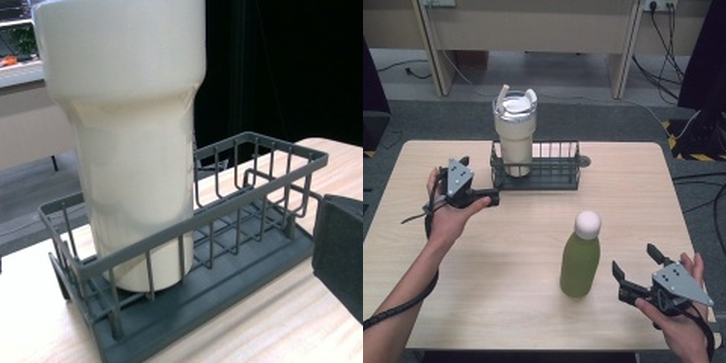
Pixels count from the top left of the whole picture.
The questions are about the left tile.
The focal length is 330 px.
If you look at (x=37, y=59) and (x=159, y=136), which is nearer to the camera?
(x=159, y=136)

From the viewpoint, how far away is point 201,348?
247 mm

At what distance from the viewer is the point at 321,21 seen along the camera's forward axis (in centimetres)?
114.5

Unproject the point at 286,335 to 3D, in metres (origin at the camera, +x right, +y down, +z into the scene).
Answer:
(0.077, 0.115, 0.259)

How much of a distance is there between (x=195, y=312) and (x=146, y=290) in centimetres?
5.1

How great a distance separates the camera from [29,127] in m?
1.35

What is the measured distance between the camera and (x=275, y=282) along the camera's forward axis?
30.7 cm

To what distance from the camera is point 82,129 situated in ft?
0.60

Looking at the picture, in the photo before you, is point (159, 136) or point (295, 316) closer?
point (159, 136)

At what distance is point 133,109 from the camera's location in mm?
167

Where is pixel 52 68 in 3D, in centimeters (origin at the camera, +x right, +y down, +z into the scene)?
(-6.8, -6.0, 16.4)

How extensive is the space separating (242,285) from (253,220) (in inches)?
2.99

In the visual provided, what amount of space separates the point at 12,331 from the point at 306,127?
127.3 centimetres

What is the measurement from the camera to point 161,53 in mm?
155

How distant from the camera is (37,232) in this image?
1.49 meters

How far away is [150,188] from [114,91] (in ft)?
0.21
